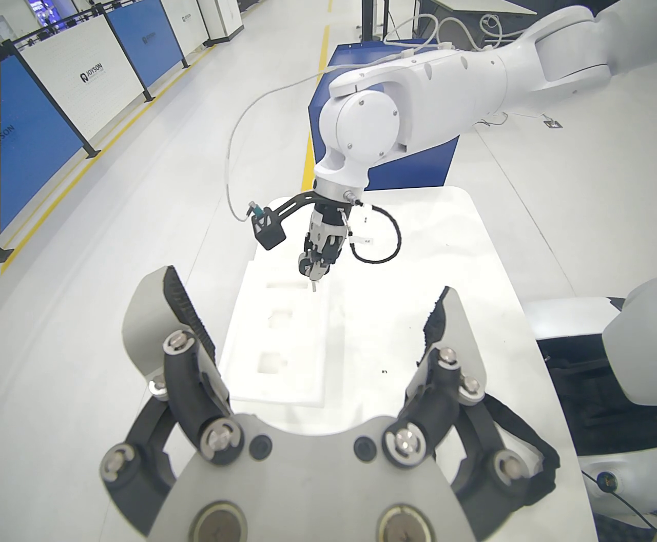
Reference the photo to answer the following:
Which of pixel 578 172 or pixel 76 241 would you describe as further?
pixel 76 241

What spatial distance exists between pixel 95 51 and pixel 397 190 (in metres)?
4.043

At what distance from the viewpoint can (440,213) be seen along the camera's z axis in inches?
26.19

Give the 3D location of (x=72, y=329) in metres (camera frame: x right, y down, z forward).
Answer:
(-1.389, 0.305, 1.325)

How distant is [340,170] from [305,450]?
1.037 ft

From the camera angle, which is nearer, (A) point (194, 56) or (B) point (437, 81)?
(B) point (437, 81)

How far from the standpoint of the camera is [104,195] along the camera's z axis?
2096 millimetres

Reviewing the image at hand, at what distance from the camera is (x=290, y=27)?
4.618m

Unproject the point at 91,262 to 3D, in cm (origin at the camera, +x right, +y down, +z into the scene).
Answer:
(-154.1, -9.3, 162.1)

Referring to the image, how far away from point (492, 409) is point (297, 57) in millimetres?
4645

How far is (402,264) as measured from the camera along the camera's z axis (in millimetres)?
588

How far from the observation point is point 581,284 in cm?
112.9

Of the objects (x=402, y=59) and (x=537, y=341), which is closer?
(x=402, y=59)

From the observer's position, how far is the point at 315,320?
0.493 meters

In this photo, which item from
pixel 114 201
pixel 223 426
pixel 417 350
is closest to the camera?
pixel 223 426

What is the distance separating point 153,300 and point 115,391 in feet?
4.689

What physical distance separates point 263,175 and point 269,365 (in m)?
1.788

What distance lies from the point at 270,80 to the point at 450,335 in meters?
3.989

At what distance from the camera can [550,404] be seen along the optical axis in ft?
1.251

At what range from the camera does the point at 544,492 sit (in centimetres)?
30.0

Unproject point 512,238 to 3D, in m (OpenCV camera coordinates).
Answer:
(1.103, -0.207, 1.326)

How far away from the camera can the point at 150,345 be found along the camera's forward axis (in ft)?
0.282

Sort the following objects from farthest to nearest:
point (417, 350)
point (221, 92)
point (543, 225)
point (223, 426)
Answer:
point (221, 92), point (543, 225), point (417, 350), point (223, 426)
